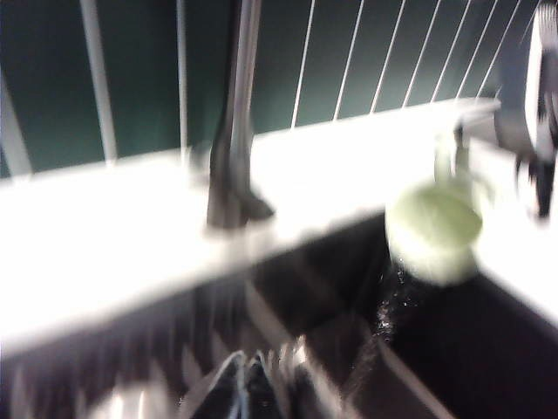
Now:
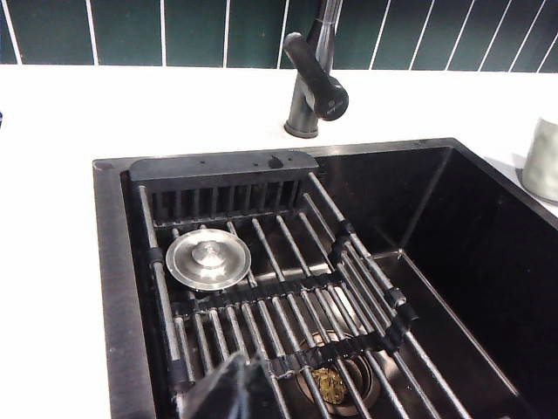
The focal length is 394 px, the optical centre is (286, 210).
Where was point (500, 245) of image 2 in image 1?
[463, 318]
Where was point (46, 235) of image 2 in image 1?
out of view
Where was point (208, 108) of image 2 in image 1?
[103, 217]
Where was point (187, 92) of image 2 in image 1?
[70, 207]
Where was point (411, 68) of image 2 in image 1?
[336, 118]
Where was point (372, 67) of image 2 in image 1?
[295, 125]
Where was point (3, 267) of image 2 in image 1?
out of view
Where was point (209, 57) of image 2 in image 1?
[92, 160]
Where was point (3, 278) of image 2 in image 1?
out of view
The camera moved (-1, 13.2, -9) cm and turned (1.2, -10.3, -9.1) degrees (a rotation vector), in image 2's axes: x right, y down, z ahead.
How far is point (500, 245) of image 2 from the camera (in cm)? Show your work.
In image 1: (463, 318)
Lens distortion: small
With the camera's turn undone = (463, 318) rotated by (-1.2, 10.3, 9.1) degrees = (535, 374)
Parallax in y = 374 - 245 = 129 px
Pixels from centre = 374 - 210 = 164 px
Depth = (focal length * move down - pixels from centre * move ahead) / parallax = (394 * 13.2 - 164 * (-9)) / 129 = (5200.8 - (-1476)) / 129 = 6676.8 / 129 = 51.8 cm
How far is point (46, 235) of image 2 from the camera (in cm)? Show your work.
In image 1: out of view, so can't triangulate
Depth: about 32.7 cm
